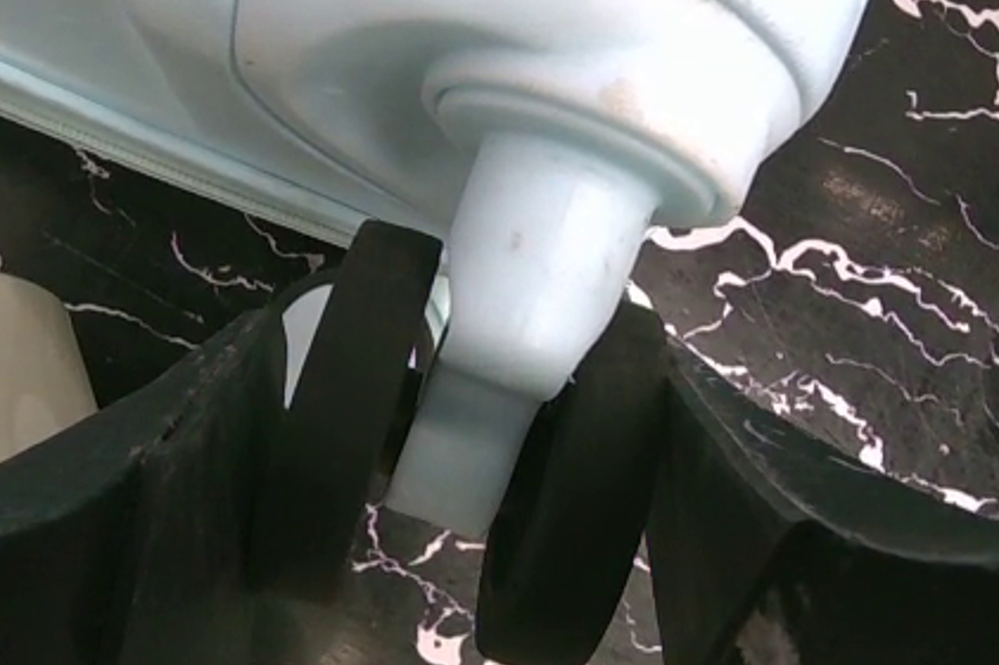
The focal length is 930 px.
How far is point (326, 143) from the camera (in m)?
0.137
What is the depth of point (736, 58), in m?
0.108
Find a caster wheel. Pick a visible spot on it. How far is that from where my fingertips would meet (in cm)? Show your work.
Where the fingertips would meet: pixel (463, 345), depth: about 14.9 cm
Caster wheel: pixel (556, 528), depth: about 11.4 cm
Ahead = object depth - fingertip depth = 11.4 - 14.9 = -3.5 cm
Right of the fingertips: about 1.2 cm
Down from the fingertips: about 1.8 cm
Total distance = sqrt(ahead^2 + right^2 + down^2) = sqrt((-3.5)^2 + 1.2^2 + 1.8^2) = 4.1 cm
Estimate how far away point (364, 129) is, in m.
0.131
